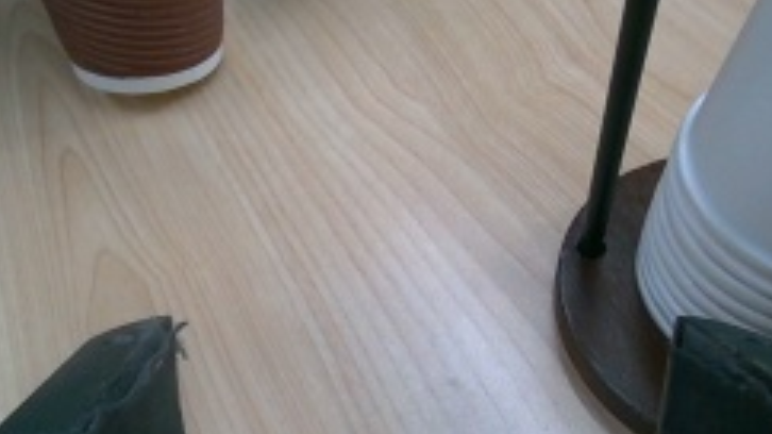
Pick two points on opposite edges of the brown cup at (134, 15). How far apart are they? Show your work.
Physical size ≈ 6.2 cm
Edge pixels: (52, 15), (221, 15)
Size in the image = 221 − 52 = 169 px
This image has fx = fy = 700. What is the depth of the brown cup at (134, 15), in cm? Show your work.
Depth = focal length × physical size / size in the image = 700 × 6.2 / 169 = 25.7 cm
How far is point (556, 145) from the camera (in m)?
0.247
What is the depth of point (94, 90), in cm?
29.1
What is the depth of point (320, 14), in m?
0.303
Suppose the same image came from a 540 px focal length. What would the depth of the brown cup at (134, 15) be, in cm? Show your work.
Depth = focal length × physical size / size in the image = 540 × 6.2 / 169 = 19.8 cm
